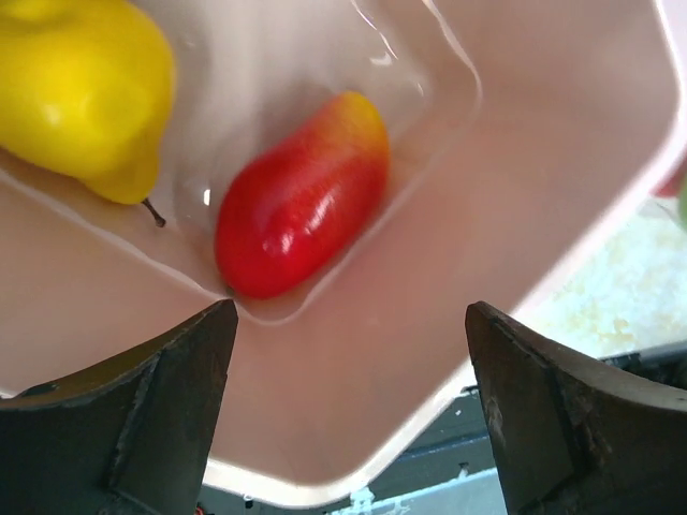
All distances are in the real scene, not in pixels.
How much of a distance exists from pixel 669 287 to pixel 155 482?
0.52 m

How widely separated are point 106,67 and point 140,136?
0.03m

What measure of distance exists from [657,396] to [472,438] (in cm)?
39.6

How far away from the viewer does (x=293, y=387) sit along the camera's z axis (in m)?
0.20

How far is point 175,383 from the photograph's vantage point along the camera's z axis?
0.328 feet

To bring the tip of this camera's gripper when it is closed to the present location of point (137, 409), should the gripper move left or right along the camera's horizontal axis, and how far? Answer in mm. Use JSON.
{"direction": "left", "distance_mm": 43}

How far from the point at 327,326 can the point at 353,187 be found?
0.07m

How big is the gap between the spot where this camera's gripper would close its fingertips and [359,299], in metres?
0.07

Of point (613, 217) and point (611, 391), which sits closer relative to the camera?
point (611, 391)

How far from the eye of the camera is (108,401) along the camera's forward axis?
2.88 inches

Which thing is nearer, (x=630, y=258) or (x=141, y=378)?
(x=141, y=378)

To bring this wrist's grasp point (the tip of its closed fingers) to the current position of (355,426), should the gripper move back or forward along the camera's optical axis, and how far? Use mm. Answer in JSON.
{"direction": "forward", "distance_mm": 21}

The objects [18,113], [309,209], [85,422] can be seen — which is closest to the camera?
[85,422]

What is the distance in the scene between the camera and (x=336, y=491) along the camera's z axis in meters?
0.16

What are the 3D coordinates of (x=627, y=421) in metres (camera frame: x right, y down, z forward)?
(0.042, 0.024, 0.062)

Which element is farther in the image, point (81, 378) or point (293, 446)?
point (293, 446)

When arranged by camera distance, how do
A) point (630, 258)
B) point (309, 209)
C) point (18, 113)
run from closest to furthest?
point (18, 113), point (309, 209), point (630, 258)

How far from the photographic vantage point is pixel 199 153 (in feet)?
0.75

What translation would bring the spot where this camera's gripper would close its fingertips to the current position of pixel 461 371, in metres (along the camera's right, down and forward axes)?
(0.041, 0.024, 0.009)

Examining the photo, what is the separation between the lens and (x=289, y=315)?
0.24m

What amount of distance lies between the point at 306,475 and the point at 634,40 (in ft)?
0.67

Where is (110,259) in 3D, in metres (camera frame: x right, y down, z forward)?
(-0.117, 0.000, 0.204)

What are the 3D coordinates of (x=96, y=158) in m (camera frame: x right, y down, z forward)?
(-0.099, -0.039, 0.163)

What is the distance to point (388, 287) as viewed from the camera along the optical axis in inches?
8.16

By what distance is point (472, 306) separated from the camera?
0.14 metres

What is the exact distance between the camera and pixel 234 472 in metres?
0.14

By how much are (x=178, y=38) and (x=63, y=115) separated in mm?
82
